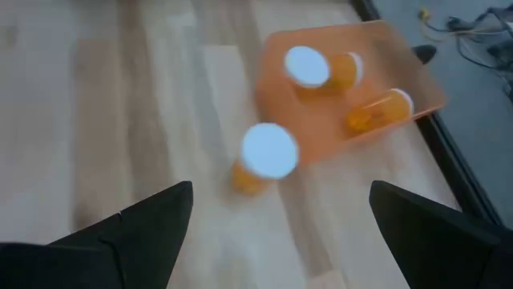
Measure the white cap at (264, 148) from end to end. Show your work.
Actual span ≈ 4.4 cm
Edge pixels: (244, 138), (296, 164)
Apparent span = sqrt((296 - 244)^2 + (164 - 138)^2) = 58 px
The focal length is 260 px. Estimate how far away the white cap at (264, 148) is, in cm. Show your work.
Depth = focal length * actual span / apparent span = 260 * 4.4 / 58 = 19.7 cm
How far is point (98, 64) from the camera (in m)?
0.26
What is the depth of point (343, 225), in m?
0.26
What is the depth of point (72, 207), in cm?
20.1
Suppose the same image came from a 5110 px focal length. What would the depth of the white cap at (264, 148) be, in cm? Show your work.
Depth = focal length * actual span / apparent span = 5110 * 4.4 / 58 = 387.7 cm
